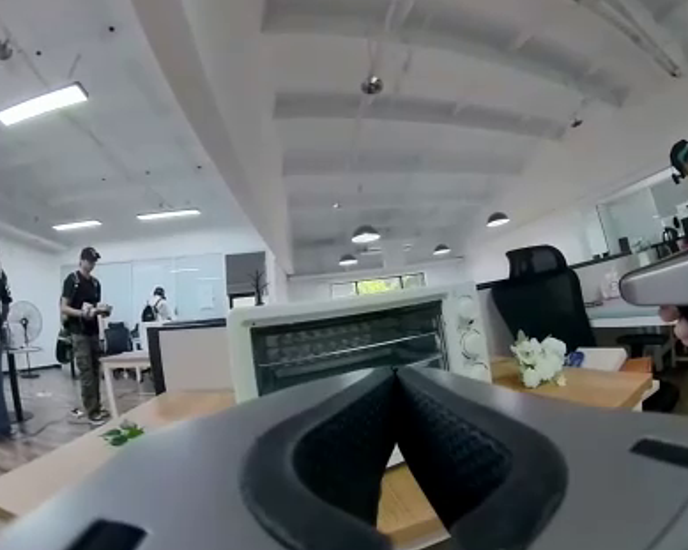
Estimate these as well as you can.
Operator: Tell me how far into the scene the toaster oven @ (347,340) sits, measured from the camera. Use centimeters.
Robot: approximately 42.9 centimeters
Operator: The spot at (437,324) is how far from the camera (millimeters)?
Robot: approximately 463 millimeters
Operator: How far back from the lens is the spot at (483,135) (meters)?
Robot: approximately 3.929 meters
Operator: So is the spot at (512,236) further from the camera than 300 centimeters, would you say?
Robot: yes
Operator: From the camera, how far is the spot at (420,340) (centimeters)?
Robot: approximately 46.3 centimeters
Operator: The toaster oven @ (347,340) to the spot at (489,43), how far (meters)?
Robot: approximately 3.600 meters
